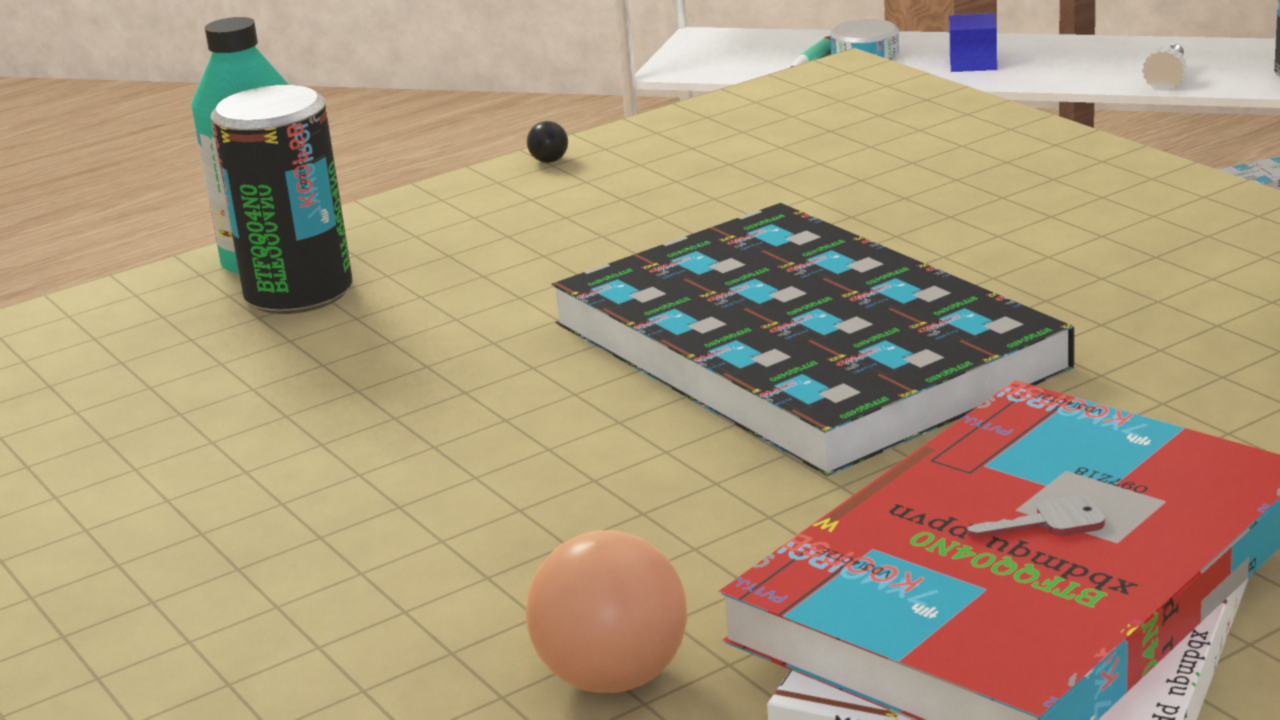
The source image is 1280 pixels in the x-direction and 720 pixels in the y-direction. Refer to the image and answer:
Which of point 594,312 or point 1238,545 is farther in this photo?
point 594,312

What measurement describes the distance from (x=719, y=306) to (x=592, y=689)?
0.341 m

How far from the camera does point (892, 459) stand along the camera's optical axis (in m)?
1.043

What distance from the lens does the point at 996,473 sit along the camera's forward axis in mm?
931

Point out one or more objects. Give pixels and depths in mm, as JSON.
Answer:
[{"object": "key", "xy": [1050, 517], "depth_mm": 887}, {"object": "ball", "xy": [606, 611], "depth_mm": 847}]

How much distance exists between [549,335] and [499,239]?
0.497 ft

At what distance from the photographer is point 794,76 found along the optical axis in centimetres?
157.1

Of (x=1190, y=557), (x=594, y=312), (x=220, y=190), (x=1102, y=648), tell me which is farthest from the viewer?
(x=220, y=190)

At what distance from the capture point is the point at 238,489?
3.515 feet

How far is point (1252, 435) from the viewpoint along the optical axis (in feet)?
3.396

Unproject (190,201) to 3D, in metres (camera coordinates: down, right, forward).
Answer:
(-0.306, -0.867, 4.111)

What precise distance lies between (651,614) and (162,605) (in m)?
0.256

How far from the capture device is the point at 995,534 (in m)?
0.884

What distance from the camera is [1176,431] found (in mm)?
951

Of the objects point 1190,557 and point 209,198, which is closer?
point 1190,557

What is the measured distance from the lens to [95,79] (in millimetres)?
4865

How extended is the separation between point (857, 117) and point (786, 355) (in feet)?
1.390

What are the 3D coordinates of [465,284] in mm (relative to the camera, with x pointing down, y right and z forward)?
(-45, -105, 1279)
